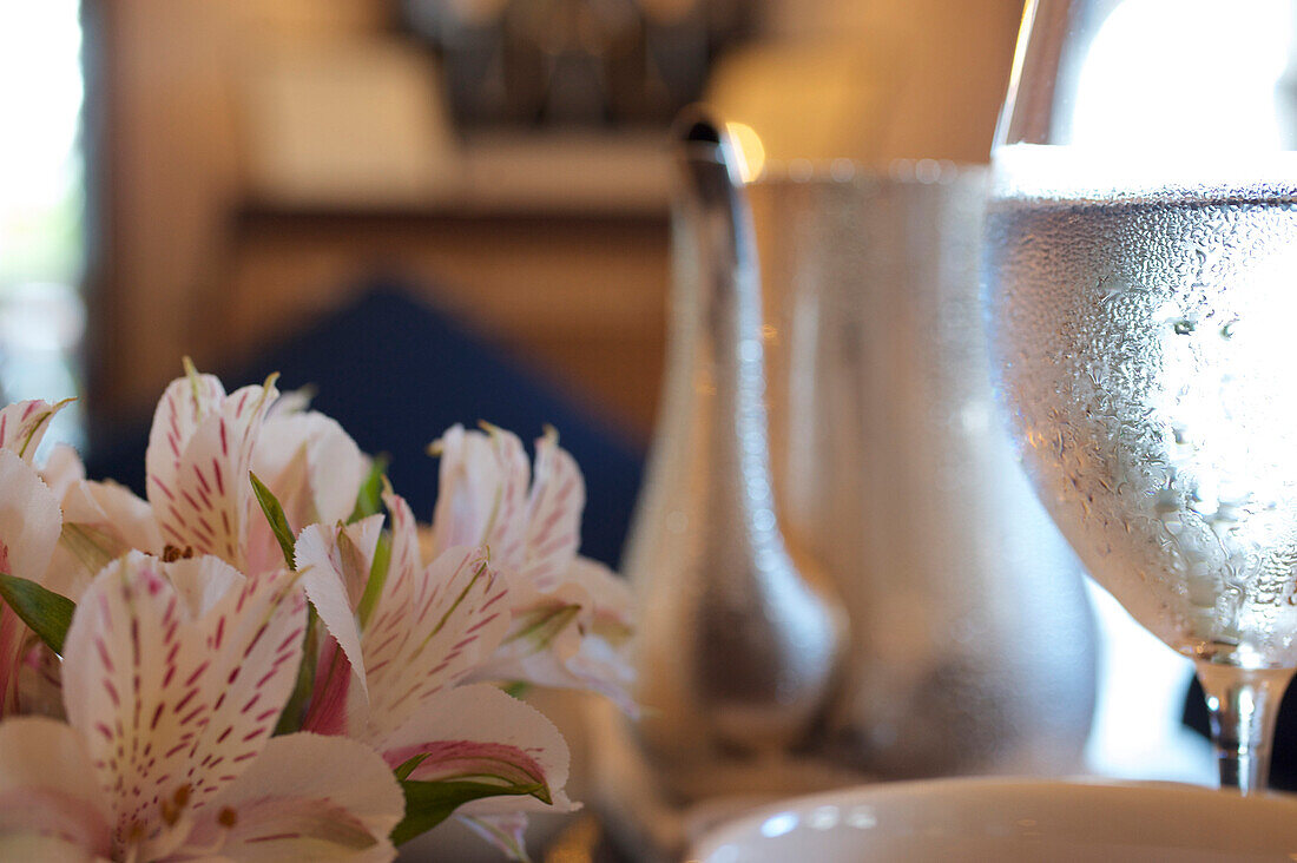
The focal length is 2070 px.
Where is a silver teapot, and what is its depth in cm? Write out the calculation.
Pixel: (840, 504)
Edges: (803, 166), (870, 773)
Apparent span = sqrt((870 - 803)^2 + (773 - 166)^2) = 611 px
Actual span: about 17.1 cm
Distance = focal length * actual span / apparent span = 2070 * 17.1 / 611 = 57.9 cm
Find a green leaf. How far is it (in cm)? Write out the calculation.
Pixel: (448, 801)
Edges: (392, 831), (542, 783)
Apparent span = sqrt((542 - 392)^2 + (831 - 783)^2) = 157 px
Actual span: about 2.8 cm
Distance = focal length * actual span / apparent span = 2070 * 2.8 / 157 = 36.9 cm
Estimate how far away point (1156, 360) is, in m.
0.378
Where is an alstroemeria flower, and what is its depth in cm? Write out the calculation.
Pixel: (425, 664)
Edges: (323, 526), (528, 806)
Apparent span = sqrt((528 - 323)^2 + (806 - 526)^2) = 347 px
Actual span: about 6.1 cm
Distance = focal length * actual span / apparent span = 2070 * 6.1 / 347 = 36.4 cm
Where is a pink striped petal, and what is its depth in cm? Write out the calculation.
Pixel: (178, 683)
Edges: (116, 836), (230, 571)
Apparent span = sqrt((230 - 116)^2 + (836 - 571)^2) = 288 px
Actual span: about 4.6 cm
Distance = focal length * actual span / apparent span = 2070 * 4.6 / 288 = 33.1 cm
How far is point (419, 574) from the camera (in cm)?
36.4
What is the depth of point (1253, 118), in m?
0.383
